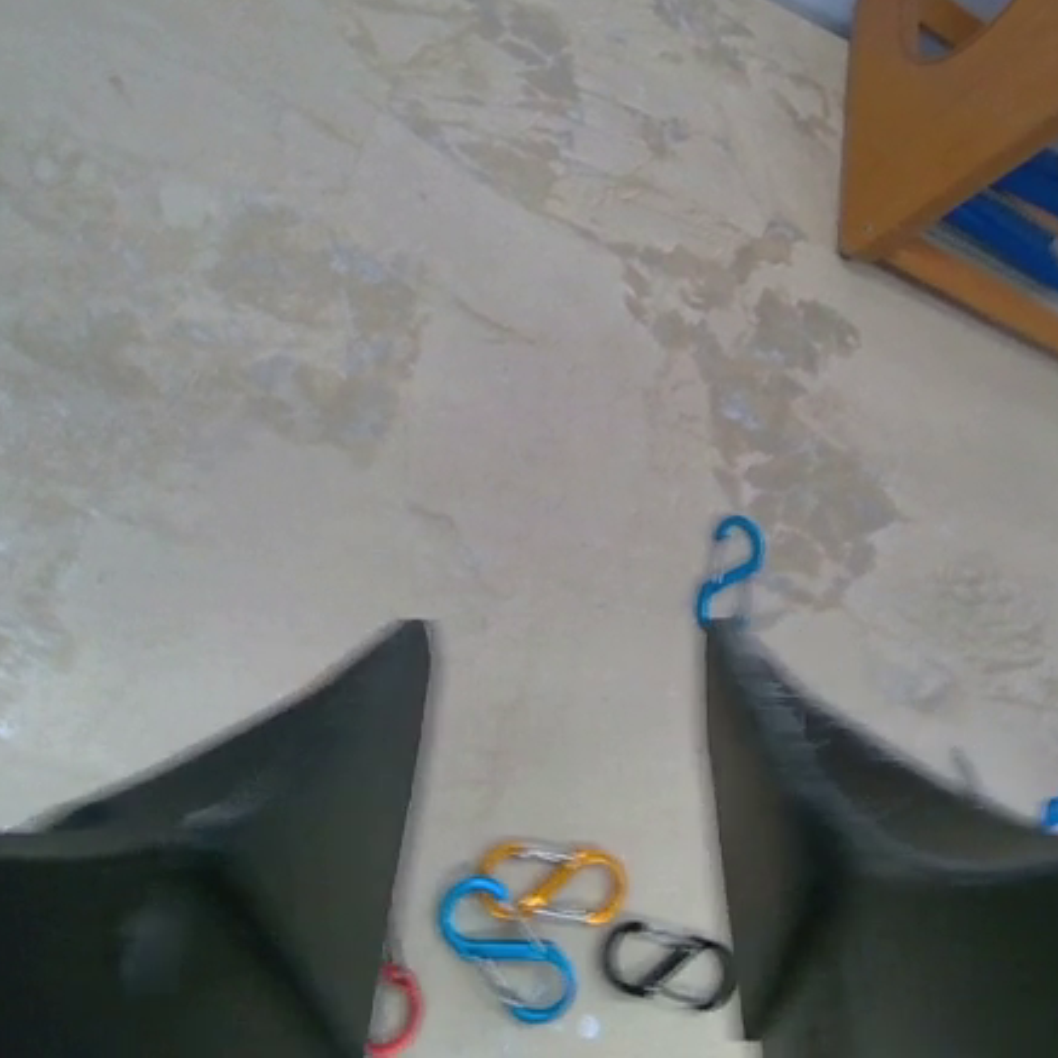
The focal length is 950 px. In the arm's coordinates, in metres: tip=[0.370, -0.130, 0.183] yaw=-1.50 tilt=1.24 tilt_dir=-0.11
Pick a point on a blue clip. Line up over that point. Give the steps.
Blue clip: pixel (485, 950)
Spot straight below the gripper: (329, 737)
Error right in the image ~ 0.053 m
Error up in the image ~ -0.061 m
Image right, in the arm's axes = (cos(yaw), sin(yaw)) = (cos(-1.50), sin(-1.50)) = (0.071, -0.997)
Image up, in the arm's axes = (-sin(yaw), cos(yaw)) = (0.997, 0.071)
Move = error right * image right + error up * image up = 0.053 * (0.071, -0.997) + (-0.061) * (0.997, 0.071) = (-0.057, -0.057) m
New position = tip + move = (0.370, -0.130) + (-0.057, -0.057) = (0.313, -0.187) m
Length of the move = sqrt((-0.057)**2 + (-0.057)**2) = 0.081 m
Lined up before the move (within 0.02 m)? 0.081 >= 0.02, so no
